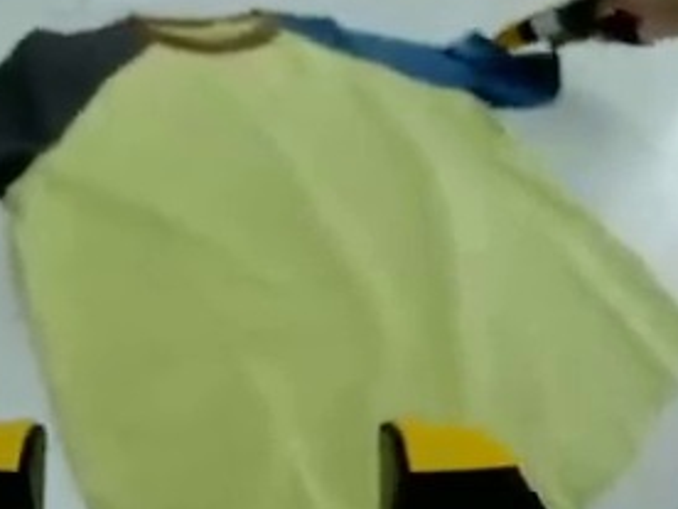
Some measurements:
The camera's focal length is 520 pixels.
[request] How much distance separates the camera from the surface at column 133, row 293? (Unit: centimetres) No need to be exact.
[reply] Approx. 22 cm
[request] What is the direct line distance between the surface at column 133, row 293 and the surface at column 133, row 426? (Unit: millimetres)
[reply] Approx. 63 mm
